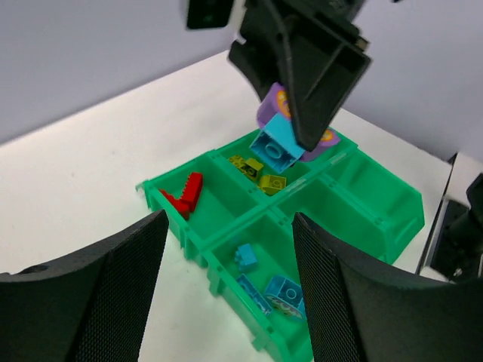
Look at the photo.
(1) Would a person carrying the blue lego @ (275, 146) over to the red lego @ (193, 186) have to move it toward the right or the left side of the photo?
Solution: Left
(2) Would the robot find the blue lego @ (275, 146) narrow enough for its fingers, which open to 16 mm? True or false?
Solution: False
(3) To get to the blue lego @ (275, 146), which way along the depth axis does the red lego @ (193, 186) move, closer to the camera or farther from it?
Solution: Closer
